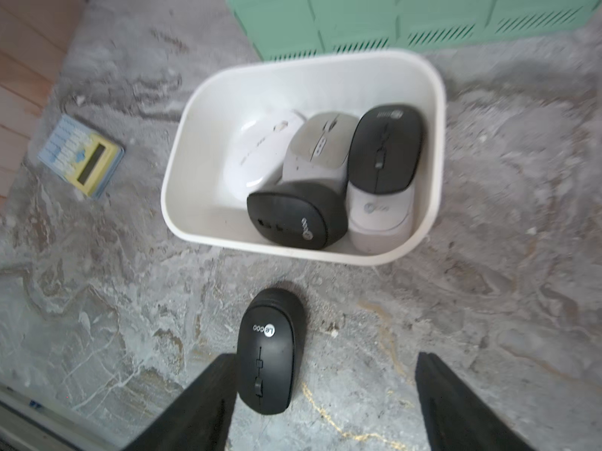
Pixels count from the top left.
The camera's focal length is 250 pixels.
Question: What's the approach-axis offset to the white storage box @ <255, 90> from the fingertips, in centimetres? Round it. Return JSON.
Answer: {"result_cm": 24}

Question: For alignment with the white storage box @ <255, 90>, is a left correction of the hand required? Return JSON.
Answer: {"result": true}

